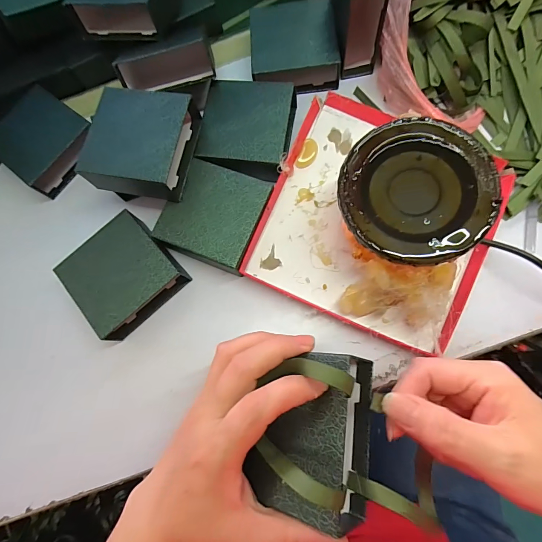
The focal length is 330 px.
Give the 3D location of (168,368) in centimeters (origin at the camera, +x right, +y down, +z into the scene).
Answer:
(-10.0, 9.5, 32.3)

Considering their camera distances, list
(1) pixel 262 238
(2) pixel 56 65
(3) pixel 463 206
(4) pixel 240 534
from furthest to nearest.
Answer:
(2) pixel 56 65 → (1) pixel 262 238 → (3) pixel 463 206 → (4) pixel 240 534

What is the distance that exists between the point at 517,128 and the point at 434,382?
0.294 meters

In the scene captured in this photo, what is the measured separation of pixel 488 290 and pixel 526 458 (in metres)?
0.177

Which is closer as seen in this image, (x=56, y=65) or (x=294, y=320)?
(x=294, y=320)

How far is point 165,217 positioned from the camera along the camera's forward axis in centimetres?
32.3

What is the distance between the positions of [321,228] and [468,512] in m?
0.362

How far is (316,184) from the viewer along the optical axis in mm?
337

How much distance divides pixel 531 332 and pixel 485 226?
12.9 centimetres

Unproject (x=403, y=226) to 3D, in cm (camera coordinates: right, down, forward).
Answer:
(10.1, -3.4, 25.5)

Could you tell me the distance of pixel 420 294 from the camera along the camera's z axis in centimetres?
26.2

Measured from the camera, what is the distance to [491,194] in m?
0.246

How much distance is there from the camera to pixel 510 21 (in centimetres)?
33.7

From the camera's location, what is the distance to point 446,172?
259mm

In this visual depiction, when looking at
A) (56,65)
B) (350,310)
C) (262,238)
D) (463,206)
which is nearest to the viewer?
(463,206)

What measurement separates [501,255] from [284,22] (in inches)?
12.86

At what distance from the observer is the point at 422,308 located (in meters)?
0.265

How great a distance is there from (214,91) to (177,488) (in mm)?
355

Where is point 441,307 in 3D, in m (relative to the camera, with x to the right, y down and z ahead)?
(0.139, 0.030, 0.271)

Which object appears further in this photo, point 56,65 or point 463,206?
point 56,65

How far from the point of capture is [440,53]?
328 millimetres

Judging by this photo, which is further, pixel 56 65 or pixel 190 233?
pixel 56 65

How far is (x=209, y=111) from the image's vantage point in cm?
34.6
